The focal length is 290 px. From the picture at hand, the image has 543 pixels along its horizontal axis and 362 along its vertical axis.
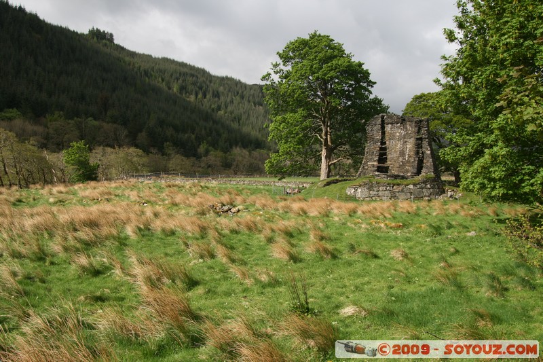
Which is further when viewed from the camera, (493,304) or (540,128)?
(493,304)

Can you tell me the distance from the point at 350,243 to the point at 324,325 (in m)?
4.91

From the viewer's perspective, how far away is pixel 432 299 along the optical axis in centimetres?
550

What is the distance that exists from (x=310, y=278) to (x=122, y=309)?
3865 mm

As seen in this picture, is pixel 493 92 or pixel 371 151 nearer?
pixel 493 92

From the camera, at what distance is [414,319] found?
4816 mm

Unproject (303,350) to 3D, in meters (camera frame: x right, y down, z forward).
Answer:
(0.42, 2.26, 3.88)

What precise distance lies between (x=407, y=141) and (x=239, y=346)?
2302 cm

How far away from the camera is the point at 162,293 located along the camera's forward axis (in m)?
4.97

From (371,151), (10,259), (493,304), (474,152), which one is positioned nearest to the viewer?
(493,304)

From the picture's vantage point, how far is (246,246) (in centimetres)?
894

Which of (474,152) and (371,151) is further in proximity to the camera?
(371,151)

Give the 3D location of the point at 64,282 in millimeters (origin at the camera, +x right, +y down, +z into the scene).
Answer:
(-4357, 2125, 6113)

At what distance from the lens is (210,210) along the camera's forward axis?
551 inches

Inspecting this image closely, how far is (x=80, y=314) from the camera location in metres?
4.19

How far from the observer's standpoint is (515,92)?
5.28 meters

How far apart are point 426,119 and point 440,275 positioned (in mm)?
19580

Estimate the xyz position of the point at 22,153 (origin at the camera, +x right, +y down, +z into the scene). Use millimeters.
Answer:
(-26184, -2929, 30625)

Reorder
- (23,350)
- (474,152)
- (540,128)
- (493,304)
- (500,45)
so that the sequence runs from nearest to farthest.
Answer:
(23,350) < (540,128) < (493,304) < (500,45) < (474,152)

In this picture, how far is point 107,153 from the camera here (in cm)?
4947

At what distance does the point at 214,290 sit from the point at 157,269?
1365mm

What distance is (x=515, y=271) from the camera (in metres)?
6.68

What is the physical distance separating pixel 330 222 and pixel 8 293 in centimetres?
1020
